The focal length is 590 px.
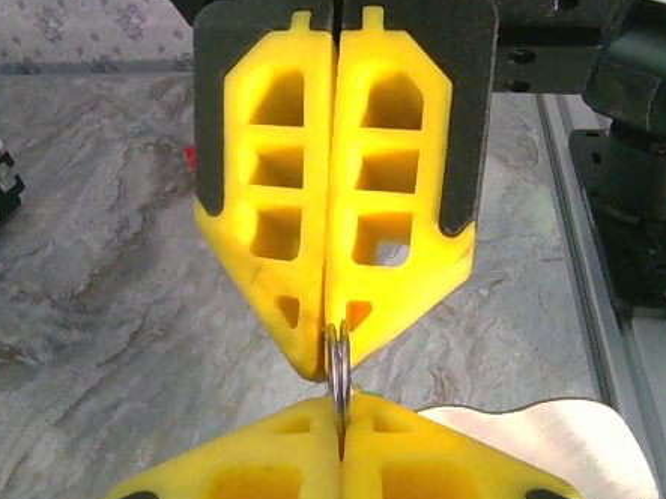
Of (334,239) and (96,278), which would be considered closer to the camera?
(334,239)

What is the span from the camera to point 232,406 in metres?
0.331

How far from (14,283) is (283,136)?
390mm

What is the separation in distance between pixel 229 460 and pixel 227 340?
0.978 feet

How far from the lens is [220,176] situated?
106 millimetres

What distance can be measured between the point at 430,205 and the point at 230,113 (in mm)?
39

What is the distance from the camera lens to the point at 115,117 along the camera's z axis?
0.597 metres

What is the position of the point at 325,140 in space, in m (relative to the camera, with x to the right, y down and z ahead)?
(-0.001, -0.019, 0.100)

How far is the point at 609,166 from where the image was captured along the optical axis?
1.275 ft

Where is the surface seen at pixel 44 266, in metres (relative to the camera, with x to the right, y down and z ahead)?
(-0.212, 0.013, 0.431)

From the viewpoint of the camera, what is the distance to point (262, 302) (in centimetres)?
10.8

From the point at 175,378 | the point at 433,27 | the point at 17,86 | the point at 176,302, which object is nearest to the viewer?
the point at 433,27

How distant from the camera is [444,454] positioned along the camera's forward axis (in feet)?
0.241

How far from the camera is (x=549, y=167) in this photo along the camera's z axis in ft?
1.543

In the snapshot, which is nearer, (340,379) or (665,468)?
(340,379)

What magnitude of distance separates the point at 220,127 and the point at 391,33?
0.112 ft

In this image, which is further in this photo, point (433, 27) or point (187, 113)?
point (187, 113)

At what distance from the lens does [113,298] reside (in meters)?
0.401

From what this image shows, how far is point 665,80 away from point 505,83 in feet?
0.704

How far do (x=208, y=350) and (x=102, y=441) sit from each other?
0.245 feet

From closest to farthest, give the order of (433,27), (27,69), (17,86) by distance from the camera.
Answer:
(433,27)
(17,86)
(27,69)

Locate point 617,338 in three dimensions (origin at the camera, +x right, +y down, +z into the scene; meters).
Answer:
(0.163, 0.051, 0.342)

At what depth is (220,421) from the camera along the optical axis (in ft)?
1.064
